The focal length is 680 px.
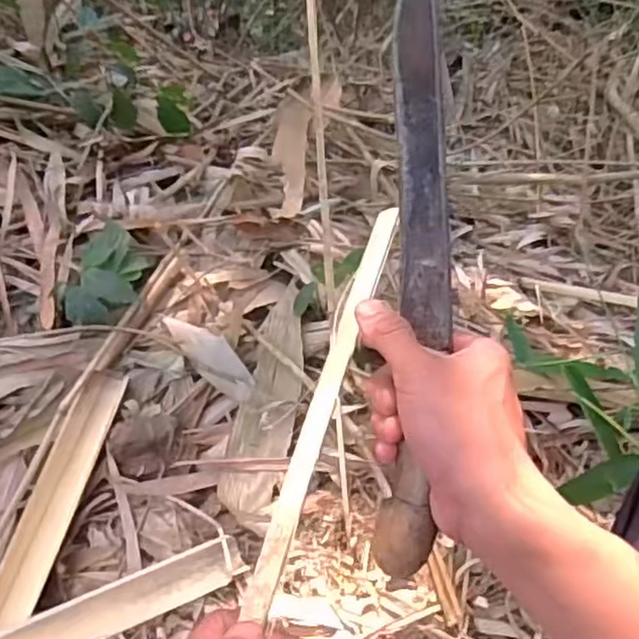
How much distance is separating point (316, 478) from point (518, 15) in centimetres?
231.4

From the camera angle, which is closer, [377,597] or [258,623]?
[258,623]

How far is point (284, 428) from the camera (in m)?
0.766

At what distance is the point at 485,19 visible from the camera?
2.564 metres

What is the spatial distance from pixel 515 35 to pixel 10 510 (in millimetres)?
2433

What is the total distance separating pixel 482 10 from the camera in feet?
8.376

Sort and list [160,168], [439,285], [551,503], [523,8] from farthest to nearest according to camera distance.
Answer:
1. [523,8]
2. [160,168]
3. [439,285]
4. [551,503]

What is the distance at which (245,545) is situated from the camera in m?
0.711

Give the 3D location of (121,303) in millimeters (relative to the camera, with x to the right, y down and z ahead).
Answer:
(-243, -19, 848)

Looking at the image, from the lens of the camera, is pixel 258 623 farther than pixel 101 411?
No

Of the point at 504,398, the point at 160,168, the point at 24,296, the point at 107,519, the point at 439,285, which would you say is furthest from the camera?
the point at 160,168

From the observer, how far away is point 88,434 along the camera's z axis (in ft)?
2.542

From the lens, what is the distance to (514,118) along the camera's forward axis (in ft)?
7.978

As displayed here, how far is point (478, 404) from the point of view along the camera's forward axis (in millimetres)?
325

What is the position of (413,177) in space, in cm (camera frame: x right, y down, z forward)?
(5.4, -8.2, 39.5)

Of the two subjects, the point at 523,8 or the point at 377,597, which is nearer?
the point at 377,597

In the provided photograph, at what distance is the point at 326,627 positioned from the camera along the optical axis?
25.53 inches

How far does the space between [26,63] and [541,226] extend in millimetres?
1060

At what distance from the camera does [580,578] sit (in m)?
0.286

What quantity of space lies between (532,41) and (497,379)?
2.523m

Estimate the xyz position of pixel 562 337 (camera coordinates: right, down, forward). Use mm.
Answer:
(356, 26, 981)

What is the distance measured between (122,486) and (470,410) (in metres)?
0.544

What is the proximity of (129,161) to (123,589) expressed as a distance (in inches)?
26.26
